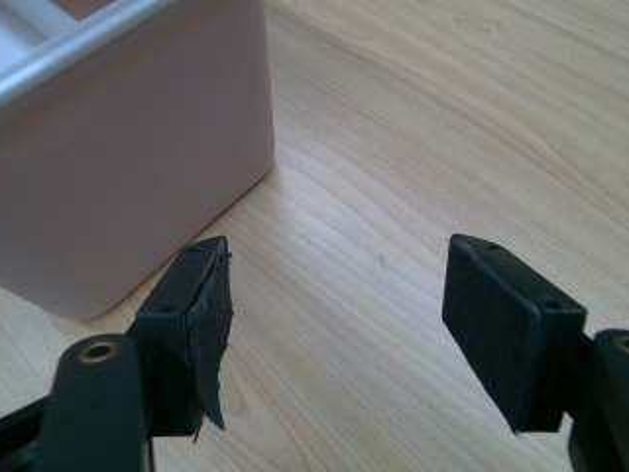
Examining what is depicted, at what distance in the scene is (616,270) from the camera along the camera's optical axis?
227 millimetres

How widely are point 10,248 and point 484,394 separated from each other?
0.203 metres

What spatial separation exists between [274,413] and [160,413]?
0.129m

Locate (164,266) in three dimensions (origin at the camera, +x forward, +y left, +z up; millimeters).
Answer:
(224, 80, -16)

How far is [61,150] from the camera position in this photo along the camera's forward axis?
0.436ft

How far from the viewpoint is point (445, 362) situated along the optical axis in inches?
8.00

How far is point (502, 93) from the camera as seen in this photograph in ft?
0.937

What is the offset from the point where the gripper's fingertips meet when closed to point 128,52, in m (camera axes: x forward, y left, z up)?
(0.015, 0.062, 0.062)

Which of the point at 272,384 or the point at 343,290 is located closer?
the point at 272,384

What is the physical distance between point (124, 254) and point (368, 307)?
11.9cm

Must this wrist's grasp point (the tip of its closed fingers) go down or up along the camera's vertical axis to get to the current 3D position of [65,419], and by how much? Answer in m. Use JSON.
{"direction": "down", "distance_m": 0.017}

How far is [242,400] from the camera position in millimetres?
194

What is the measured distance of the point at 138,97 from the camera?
0.466 ft

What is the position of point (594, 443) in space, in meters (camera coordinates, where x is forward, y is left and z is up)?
(0.065, -0.042, -0.031)

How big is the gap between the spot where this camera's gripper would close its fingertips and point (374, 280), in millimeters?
114

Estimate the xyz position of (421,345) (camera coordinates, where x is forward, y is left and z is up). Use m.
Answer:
(0.207, -0.051, -0.052)

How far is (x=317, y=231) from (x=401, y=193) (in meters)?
0.055

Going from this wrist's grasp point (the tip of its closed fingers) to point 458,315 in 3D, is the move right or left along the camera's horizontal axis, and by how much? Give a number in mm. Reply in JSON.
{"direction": "right", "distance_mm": 27}

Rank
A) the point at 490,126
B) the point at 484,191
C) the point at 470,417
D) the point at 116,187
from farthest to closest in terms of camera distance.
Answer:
the point at 490,126 > the point at 484,191 > the point at 470,417 > the point at 116,187

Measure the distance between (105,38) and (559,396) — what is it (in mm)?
137

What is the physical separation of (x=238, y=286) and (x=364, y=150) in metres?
0.113

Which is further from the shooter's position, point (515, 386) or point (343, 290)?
point (343, 290)

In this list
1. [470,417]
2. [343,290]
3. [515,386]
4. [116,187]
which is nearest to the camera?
[515,386]

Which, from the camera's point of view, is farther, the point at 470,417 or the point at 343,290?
the point at 343,290

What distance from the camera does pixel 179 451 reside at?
184 millimetres

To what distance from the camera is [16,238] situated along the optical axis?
144mm

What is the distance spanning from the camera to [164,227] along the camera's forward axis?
0.201 meters
